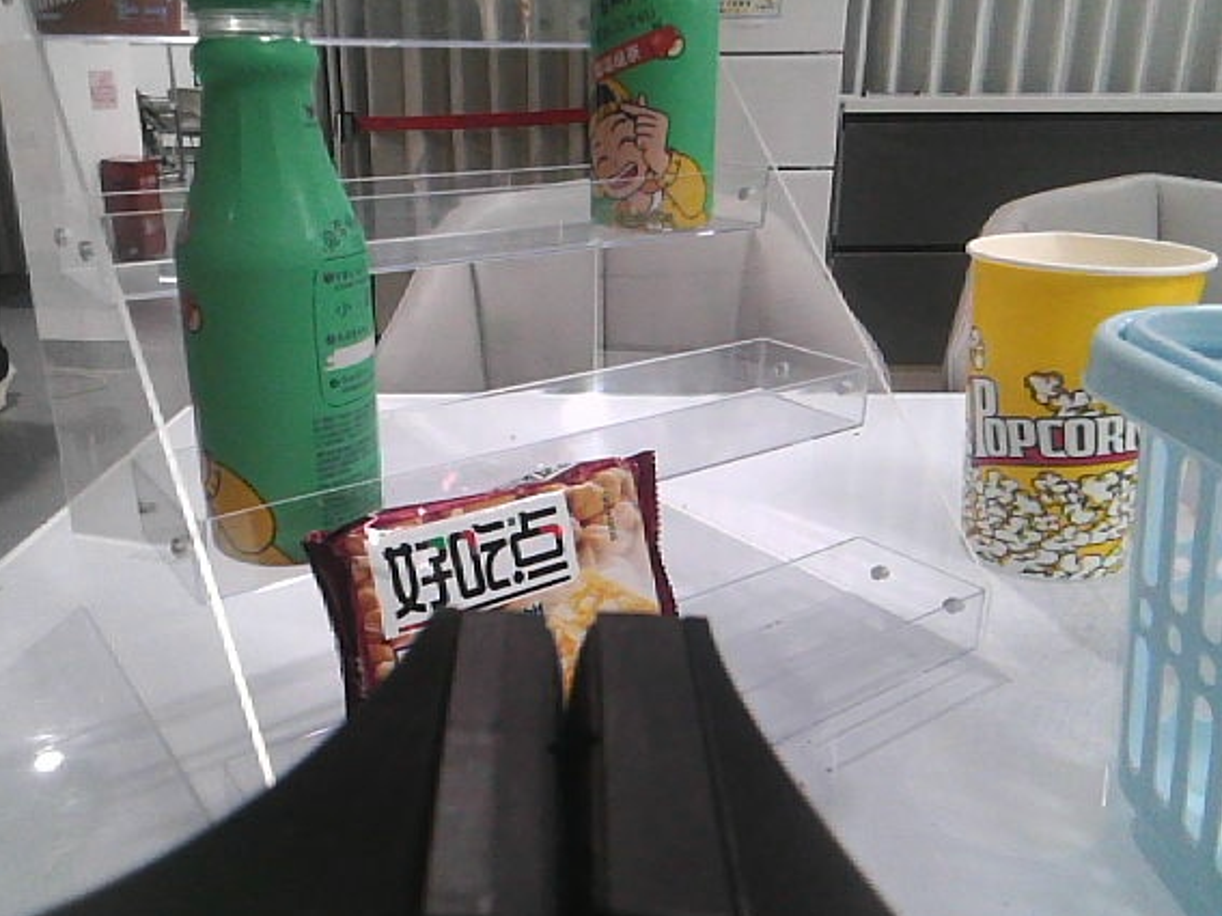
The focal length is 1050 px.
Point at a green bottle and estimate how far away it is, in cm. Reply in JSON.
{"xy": [279, 281], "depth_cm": 35.3}
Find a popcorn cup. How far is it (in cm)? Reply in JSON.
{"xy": [1054, 410], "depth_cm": 56.0}
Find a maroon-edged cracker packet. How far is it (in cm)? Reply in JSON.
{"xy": [494, 585], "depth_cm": 37.3}
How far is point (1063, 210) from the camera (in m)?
1.122
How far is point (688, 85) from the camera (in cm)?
51.6
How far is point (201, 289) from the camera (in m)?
0.358
